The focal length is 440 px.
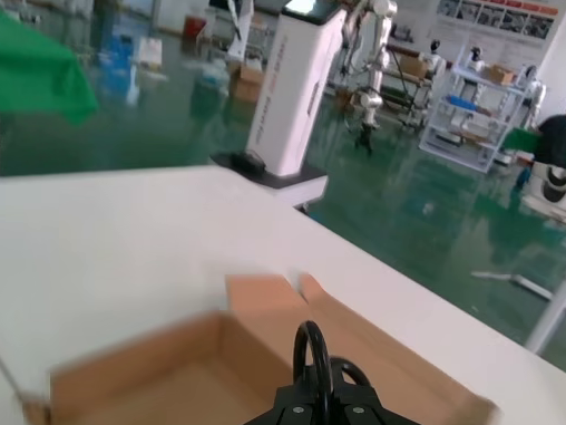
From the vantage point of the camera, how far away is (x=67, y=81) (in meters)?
1.846

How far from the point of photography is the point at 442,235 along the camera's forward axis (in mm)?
3047

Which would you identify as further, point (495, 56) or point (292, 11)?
point (495, 56)

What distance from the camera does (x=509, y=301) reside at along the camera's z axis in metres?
2.309

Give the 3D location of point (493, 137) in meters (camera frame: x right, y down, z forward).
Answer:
(2.441, -0.870, 4.934)

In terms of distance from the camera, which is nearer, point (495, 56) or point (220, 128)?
point (220, 128)

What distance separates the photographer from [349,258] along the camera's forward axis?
76.9 cm

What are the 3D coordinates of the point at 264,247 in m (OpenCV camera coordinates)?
(-0.030, 0.058, 0.730)

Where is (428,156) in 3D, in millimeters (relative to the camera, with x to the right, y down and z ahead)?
(1785, -684, 5272)

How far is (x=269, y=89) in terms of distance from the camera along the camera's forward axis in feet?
7.490

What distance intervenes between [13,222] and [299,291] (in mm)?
402

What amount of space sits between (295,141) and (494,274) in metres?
1.457

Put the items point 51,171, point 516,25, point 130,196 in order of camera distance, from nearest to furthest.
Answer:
point 130,196 → point 51,171 → point 516,25

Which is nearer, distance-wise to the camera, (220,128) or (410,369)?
(410,369)

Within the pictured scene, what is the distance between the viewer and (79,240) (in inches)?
24.10

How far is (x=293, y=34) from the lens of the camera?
7.109 feet

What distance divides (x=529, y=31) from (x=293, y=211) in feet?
18.475

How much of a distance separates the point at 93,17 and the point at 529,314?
6.579 metres

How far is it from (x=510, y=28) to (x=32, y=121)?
5292mm

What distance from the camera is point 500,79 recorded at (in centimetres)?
464.6

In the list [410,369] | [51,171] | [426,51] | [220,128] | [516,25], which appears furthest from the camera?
[426,51]

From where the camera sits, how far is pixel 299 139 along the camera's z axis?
2.345m

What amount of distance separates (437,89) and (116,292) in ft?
19.051
